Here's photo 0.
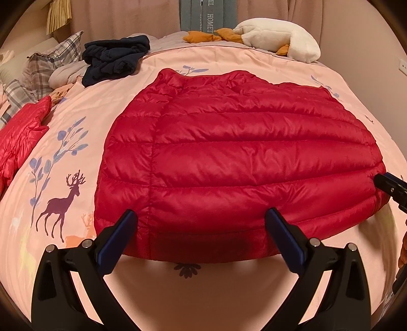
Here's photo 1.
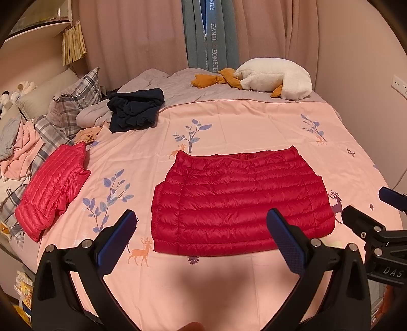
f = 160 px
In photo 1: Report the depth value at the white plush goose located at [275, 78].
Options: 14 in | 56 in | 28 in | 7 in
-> 28 in
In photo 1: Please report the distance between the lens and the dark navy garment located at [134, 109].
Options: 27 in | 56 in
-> 27 in
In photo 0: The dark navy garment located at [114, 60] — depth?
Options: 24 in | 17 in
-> 17 in
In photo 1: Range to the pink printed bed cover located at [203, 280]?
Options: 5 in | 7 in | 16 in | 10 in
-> 10 in
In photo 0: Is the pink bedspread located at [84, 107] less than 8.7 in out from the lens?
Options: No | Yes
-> No
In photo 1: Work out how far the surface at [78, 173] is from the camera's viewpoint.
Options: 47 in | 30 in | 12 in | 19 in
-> 19 in
